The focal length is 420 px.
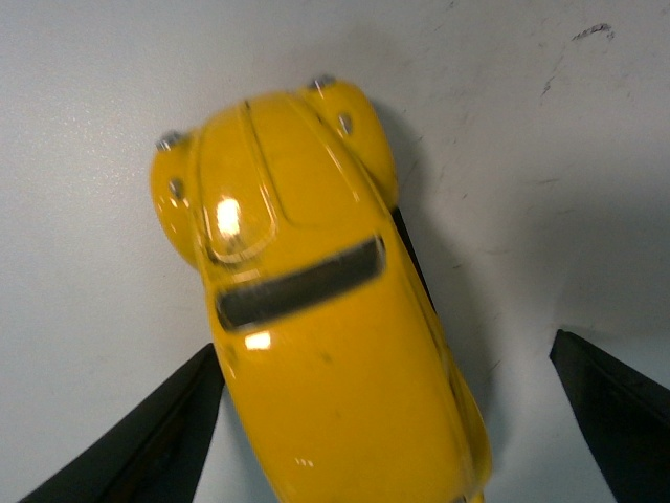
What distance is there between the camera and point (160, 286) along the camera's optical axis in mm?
105

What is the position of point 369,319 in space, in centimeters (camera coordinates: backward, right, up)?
(-7.5, 0.6, -1.1)

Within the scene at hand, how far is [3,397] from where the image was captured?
11.0cm

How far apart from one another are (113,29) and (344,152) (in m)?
0.068

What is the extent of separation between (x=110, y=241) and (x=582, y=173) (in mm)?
120

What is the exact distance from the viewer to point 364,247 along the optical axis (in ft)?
0.246

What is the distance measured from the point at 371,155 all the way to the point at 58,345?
94 millimetres

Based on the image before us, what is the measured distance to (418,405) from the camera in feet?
0.249

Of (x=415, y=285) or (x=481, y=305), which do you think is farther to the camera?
(x=481, y=305)

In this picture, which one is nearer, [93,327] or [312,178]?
[312,178]

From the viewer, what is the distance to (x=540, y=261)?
4.14 inches

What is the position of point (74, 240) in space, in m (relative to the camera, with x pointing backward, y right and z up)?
(-0.104, -0.066, 0.004)

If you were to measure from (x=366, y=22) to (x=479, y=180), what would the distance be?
46 millimetres

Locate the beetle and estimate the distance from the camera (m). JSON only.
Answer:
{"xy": [313, 314], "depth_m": 0.075}

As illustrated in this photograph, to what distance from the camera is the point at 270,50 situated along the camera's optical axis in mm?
98

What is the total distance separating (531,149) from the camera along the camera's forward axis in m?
0.102

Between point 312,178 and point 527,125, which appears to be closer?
point 312,178

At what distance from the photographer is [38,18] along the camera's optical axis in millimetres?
98
